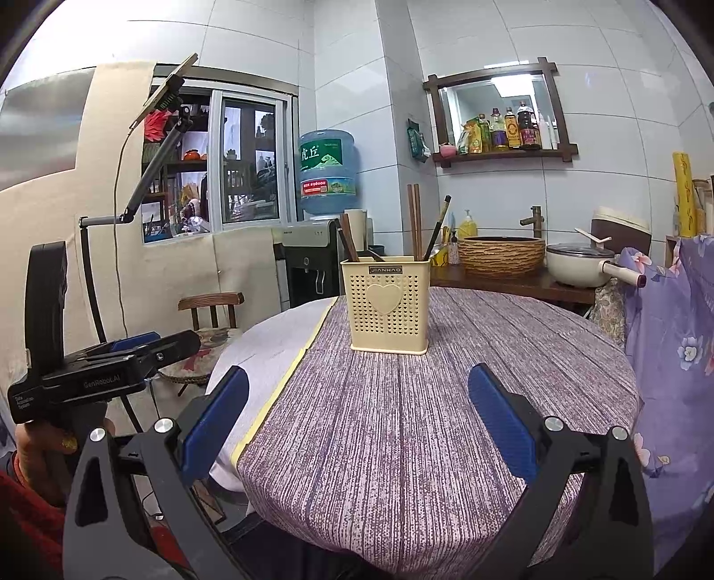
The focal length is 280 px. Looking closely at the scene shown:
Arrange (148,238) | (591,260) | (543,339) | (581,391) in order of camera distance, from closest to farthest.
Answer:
(581,391)
(543,339)
(591,260)
(148,238)

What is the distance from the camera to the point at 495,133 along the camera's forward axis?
1022 mm

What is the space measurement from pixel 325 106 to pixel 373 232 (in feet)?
2.52

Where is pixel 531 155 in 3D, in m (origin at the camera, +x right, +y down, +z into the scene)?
(0.801, -0.611, 0.971)

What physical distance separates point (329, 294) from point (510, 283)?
2.302 feet

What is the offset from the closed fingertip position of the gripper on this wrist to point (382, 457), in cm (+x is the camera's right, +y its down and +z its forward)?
(2.3, 12.4, 9.6)

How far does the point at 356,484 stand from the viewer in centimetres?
19.4

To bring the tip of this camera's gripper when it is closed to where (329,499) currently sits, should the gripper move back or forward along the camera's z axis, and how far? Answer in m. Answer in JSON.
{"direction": "forward", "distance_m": 0.048}

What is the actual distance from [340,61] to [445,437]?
163.9cm

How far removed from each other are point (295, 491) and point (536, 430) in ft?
0.68

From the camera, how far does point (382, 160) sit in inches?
44.13

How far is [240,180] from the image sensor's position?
113.9 centimetres

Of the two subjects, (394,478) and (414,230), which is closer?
(394,478)

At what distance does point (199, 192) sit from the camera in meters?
1.07

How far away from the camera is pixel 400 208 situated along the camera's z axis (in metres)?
1.12

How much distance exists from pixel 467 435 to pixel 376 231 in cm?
107.0

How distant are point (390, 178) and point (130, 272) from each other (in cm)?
111.4

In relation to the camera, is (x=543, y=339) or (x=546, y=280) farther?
(x=546, y=280)

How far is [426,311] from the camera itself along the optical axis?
1.380 ft

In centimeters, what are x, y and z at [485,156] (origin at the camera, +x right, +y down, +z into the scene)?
(61.1, -63.3, 110.5)

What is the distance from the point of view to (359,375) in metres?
0.39

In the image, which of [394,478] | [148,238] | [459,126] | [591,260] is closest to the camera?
[394,478]

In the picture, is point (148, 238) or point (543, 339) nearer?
point (543, 339)

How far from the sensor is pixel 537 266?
87.8 centimetres

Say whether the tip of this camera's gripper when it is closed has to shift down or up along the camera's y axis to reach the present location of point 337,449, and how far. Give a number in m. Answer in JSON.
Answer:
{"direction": "down", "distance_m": 0.123}

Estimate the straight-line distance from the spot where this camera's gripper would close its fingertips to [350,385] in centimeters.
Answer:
24.9

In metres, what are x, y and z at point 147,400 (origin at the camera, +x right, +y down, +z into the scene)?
(-0.752, 0.401, 0.703)
